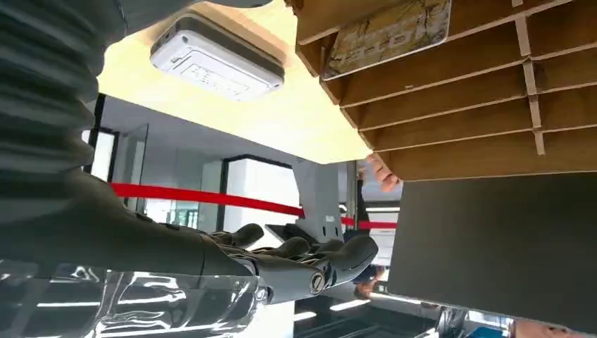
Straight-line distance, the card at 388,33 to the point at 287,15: seventeen centimetres.
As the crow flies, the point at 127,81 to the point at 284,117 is twenty-three centimetres.
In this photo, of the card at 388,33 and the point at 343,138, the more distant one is the point at 343,138.
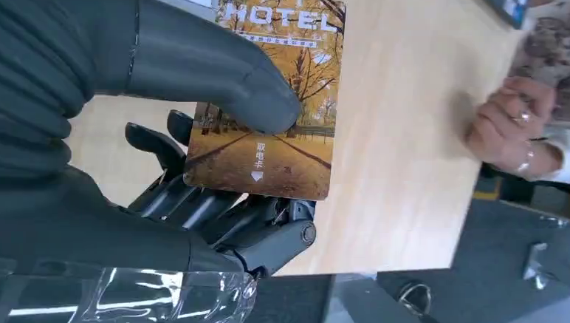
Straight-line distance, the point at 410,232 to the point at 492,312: two hundred seventy-three centimetres.
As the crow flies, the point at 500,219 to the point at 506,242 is twenty-seven centimetres.
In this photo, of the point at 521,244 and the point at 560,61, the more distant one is the point at 521,244.
